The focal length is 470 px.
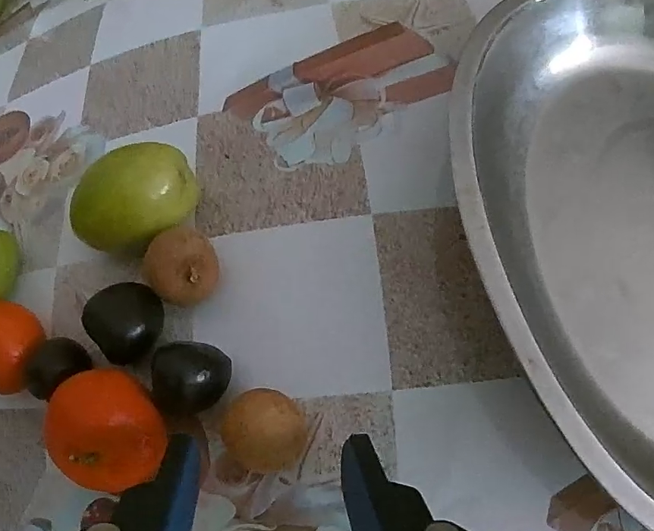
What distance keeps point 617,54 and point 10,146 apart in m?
0.311

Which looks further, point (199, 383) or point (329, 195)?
point (329, 195)

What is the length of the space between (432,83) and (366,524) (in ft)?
0.531

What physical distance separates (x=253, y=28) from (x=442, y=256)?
143mm

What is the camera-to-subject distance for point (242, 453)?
0.397 ft

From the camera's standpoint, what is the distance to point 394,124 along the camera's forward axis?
173 mm

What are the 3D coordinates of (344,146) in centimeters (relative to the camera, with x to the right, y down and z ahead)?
(0.7, -4.5, 17.2)

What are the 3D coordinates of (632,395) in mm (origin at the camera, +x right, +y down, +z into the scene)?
(103, 38, 126)

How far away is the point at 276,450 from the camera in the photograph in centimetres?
11.9

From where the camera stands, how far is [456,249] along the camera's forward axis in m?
0.152

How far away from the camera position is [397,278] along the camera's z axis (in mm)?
151

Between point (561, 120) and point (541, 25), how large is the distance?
0.131 ft

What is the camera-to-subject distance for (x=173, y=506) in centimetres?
7.9

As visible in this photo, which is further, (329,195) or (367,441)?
(329,195)

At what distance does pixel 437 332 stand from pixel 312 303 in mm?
41

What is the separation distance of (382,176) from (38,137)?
17.7 cm

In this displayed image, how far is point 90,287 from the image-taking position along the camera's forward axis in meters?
0.167

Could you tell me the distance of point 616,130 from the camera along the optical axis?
16.2 cm

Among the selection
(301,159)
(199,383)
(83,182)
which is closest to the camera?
(199,383)

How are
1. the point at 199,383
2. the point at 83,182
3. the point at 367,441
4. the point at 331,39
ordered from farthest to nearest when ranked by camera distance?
the point at 331,39 > the point at 83,182 > the point at 199,383 > the point at 367,441

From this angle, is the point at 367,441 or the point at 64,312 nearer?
the point at 367,441

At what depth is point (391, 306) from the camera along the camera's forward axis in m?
0.148

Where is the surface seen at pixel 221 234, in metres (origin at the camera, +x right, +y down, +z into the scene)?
(-0.038, -0.012, 0.166)
